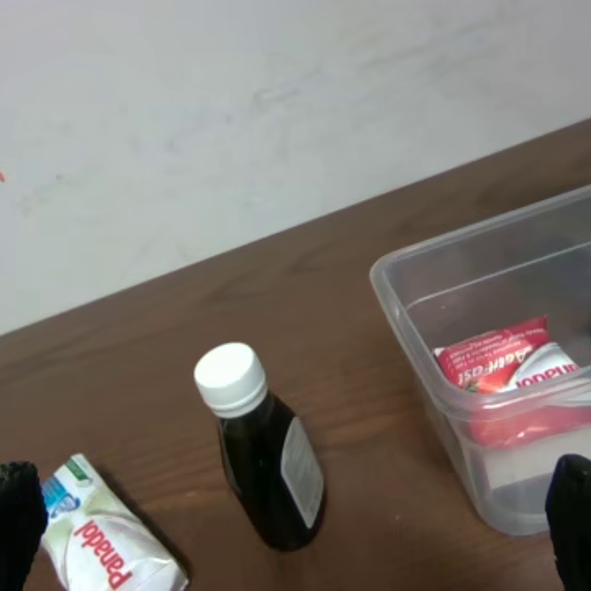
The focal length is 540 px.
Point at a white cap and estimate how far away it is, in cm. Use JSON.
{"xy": [230, 371], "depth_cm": 23.7}
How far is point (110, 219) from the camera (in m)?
0.586
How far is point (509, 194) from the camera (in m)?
0.528
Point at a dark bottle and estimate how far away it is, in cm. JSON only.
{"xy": [270, 460], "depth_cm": 25.1}
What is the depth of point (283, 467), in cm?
25.6
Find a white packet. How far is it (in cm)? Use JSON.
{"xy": [105, 550], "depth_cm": 27.6}
